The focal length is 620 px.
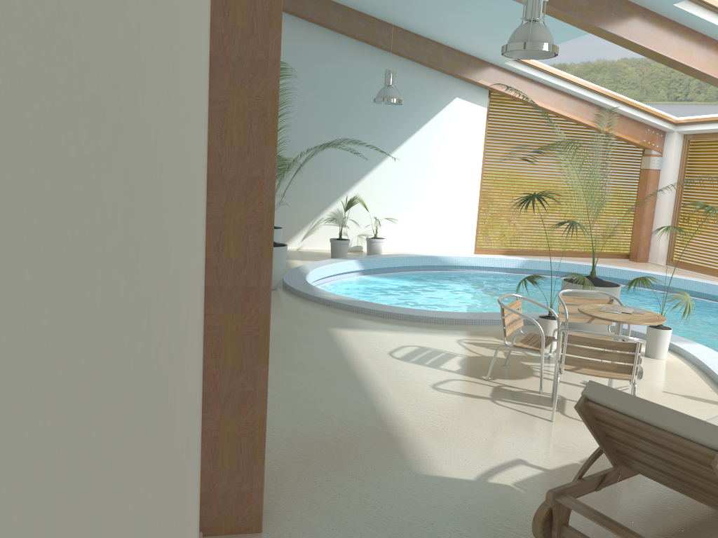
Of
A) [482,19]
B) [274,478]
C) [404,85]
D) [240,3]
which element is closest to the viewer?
[240,3]

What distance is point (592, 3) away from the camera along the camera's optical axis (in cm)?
821

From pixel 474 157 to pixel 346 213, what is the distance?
3.13 meters

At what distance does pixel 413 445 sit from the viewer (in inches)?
163

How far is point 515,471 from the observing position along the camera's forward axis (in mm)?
3873

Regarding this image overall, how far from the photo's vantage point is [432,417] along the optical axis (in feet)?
15.2

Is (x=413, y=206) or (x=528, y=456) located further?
(x=413, y=206)

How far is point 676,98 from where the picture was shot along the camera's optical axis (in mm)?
18527

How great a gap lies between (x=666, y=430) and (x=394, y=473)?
5.40ft

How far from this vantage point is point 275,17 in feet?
8.76

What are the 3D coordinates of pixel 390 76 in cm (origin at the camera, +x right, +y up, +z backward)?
(53, 322, -1041)

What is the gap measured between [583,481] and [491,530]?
1.74 feet

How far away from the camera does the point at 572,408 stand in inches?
197

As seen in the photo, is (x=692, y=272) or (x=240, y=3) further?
(x=692, y=272)

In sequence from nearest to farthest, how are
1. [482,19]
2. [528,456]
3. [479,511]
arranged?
1. [479,511]
2. [528,456]
3. [482,19]

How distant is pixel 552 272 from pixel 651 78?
9.12 meters

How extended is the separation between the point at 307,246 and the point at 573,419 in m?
9.16

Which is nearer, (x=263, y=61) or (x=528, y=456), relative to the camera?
(x=263, y=61)

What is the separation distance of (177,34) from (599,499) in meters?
3.58

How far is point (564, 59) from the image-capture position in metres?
19.9

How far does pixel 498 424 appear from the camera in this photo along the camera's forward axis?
15.0 ft

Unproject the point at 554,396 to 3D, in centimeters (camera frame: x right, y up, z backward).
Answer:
(148, -96, -471)

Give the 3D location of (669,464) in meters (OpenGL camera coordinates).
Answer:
(1.42, -0.89, -2.84)
